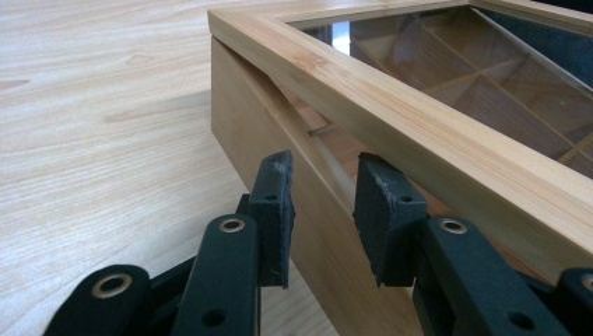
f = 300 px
- How far apart, point to point, are point 444,314 and point 305,27 (centimeters)? Roughly is fine. Return JSON.
- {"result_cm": 17}
- Camera-to-point 306,17 range (centimeters)? Roughly is fine. Return JSON.
- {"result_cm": 18}
- Estimate the camera's range to point 305,27. Measure in centimeters. Roughly is fine. Return JSON.
- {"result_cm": 18}
- Estimate the distance between the camera and point 444,314. Measure in centimeters. Roughly is fine. Return JSON.
- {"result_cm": 6}
- Distance of point 161,76 from the lens (centimeters)? Roughly is fine. Return JSON.
- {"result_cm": 24}
- Estimate depth: point 330,114. Measure in centimeters. Roughly is fine. Return JSON.
- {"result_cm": 10}
